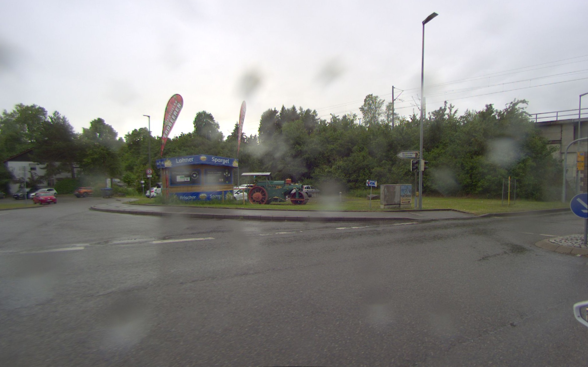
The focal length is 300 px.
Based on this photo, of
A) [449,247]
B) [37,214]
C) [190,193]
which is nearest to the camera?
[449,247]

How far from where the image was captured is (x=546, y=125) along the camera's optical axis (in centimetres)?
3650

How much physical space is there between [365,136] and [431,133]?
8928mm

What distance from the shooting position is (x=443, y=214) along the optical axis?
15121 mm

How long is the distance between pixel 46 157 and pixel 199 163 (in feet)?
171

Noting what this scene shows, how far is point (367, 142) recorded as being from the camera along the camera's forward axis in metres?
42.1

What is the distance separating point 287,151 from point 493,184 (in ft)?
84.1

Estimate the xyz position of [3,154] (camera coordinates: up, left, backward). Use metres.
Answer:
(6.37, 63.19, -65.12)

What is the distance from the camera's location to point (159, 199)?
17.4m

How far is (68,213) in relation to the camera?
13081mm

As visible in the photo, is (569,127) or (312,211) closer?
(312,211)

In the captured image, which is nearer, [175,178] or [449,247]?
[449,247]

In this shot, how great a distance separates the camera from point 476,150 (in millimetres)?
33626

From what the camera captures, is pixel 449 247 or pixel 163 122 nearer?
pixel 449 247

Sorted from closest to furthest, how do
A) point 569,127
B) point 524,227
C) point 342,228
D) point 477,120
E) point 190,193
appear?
point 524,227, point 342,228, point 190,193, point 477,120, point 569,127

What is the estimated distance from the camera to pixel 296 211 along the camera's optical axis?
13113 millimetres

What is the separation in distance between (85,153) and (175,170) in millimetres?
49038

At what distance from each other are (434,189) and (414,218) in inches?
815

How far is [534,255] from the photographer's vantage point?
7.68 m

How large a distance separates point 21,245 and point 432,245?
967 centimetres

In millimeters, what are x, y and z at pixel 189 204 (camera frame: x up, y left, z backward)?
(-871, 5283, -14896)

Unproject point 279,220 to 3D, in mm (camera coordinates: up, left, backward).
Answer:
(-1369, 690, -12386)

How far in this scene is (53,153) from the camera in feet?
179
